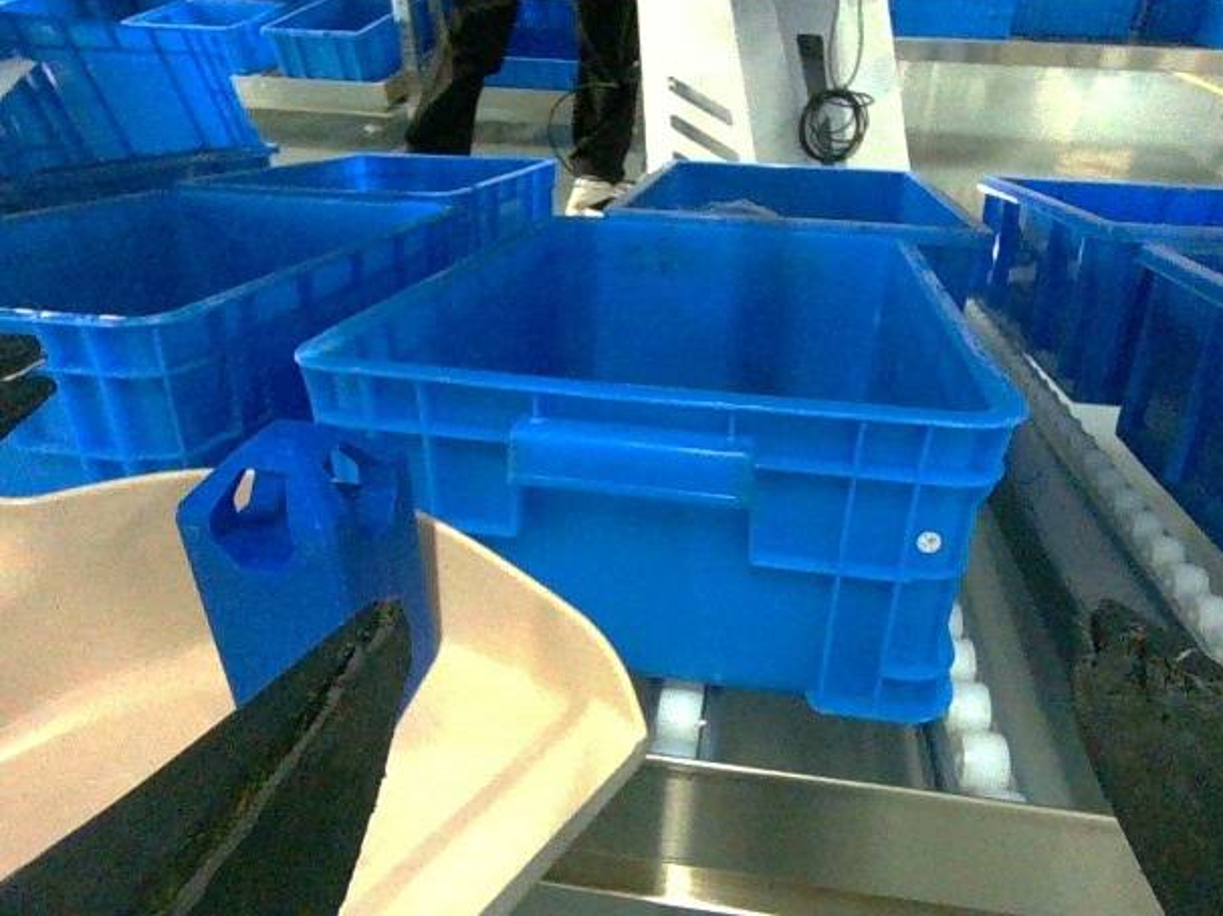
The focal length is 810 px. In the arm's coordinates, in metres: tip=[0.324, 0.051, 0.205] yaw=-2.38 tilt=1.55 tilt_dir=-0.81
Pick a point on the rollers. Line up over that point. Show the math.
Rollers: pixel (969, 723)
Going straight down, the gripper lands: below the picture
Gap right in the picture ≈ 0.149 m
Gap up in the picture ≈ 0.202 m
Picture right, in the arm's axes = (cos(yaw), sin(yaw)) = (cos(-2.38), sin(-2.38)) = (-0.724, -0.690)
Picture up, in the arm's axes = (-sin(yaw), cos(yaw)) = (0.690, -0.724)
Move = gap right × picture right + gap up × picture up = 0.149 × (-0.724, -0.690) + 0.202 × (0.690, -0.724) = (0.032, -0.249) m
Target = tip + move = (0.324, 0.051) + (0.032, -0.249) = (0.356, -0.198) m
Length of the move = √(0.032² + (-0.249)²) = 0.251 m
Already lined up (within 0.02 m)? 0.251 ≥ 0.02, so no
